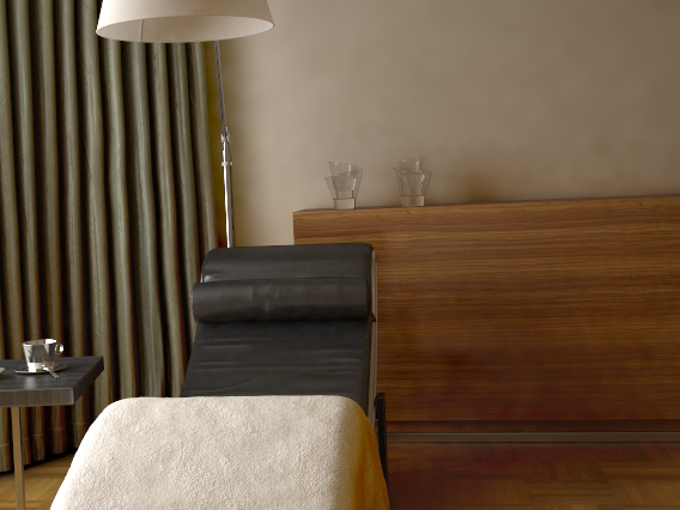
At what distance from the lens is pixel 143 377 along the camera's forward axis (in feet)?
13.7

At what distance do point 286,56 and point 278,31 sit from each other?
11 centimetres

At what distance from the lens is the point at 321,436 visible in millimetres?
2266

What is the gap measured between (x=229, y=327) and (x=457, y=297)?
1.02 m

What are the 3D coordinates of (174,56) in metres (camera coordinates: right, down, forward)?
(-0.67, -0.80, 4.20)

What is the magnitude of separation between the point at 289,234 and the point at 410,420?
0.96m

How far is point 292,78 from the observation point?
4464 mm

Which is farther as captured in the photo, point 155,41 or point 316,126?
point 316,126

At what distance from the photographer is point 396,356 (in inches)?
160

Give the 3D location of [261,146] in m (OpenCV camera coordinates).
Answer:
(-0.34, -0.46, 4.50)

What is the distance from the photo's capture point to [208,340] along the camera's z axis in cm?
336

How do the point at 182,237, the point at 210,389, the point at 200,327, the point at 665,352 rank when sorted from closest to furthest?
1. the point at 210,389
2. the point at 200,327
3. the point at 665,352
4. the point at 182,237

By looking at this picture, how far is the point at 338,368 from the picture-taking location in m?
3.21

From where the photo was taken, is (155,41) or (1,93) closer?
(155,41)

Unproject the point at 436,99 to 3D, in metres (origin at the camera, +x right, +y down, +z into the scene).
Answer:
(0.40, -0.64, 4.42)

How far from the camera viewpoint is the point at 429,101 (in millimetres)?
4423

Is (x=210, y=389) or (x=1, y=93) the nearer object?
(x=210, y=389)

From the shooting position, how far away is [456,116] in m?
4.42

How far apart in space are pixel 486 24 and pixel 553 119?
47 centimetres

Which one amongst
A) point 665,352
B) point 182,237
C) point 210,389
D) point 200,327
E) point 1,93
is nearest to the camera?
point 210,389

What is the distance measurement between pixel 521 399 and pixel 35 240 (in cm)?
191

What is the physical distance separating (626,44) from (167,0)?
8.13 ft

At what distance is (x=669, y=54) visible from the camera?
433 centimetres
